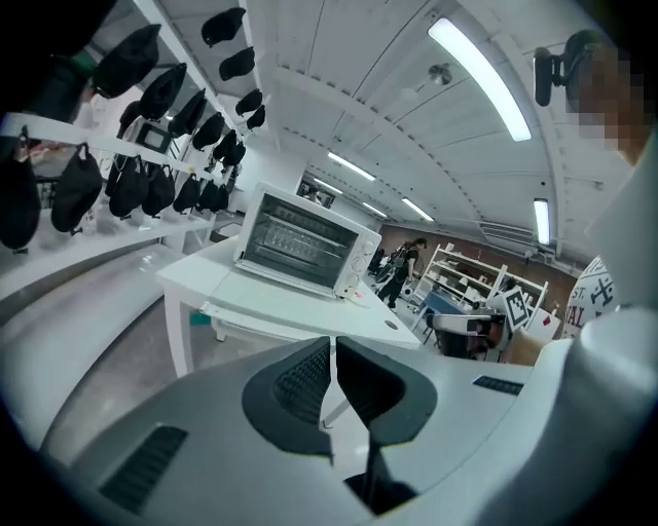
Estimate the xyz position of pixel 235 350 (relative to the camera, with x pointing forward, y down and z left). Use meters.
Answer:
(0.890, 0.629, 0.655)

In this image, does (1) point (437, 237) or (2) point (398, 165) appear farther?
(1) point (437, 237)

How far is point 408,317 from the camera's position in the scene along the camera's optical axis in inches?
118.97

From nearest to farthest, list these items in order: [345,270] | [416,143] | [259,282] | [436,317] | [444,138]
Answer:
[436,317], [259,282], [345,270], [444,138], [416,143]

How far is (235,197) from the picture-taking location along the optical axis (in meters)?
3.967

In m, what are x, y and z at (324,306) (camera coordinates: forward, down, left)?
(0.464, 0.142, 0.018)

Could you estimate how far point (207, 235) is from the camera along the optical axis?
4.166 ft

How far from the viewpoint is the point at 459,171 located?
6.504 ft

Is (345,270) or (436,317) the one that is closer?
(436,317)

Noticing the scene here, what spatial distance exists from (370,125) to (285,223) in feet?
8.222

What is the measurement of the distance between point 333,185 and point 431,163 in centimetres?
295.6

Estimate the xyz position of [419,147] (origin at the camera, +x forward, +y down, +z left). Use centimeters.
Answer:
(200.2, -186.5, -147.1)

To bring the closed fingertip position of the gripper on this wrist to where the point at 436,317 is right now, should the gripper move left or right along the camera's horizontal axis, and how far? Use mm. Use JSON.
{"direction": "right", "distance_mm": 155}

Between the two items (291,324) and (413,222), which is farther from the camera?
(413,222)

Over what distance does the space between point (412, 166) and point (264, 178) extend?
3938 millimetres

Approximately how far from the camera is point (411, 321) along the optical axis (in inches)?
115.08

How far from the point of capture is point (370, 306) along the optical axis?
626 millimetres

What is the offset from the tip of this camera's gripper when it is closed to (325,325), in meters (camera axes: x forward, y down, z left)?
(0.264, 0.110, 0.021)

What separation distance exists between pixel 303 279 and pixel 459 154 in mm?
2846

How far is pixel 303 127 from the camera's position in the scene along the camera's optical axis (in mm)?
2858

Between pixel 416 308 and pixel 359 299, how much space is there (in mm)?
3811

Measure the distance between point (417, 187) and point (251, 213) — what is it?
410.5 centimetres

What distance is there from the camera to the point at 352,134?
2504mm

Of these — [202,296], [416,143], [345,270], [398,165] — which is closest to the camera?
[202,296]

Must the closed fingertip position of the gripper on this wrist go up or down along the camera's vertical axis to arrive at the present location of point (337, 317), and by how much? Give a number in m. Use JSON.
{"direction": "down", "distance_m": 0.113}

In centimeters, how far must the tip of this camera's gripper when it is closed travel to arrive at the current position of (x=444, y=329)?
18.8

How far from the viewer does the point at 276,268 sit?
0.492 metres
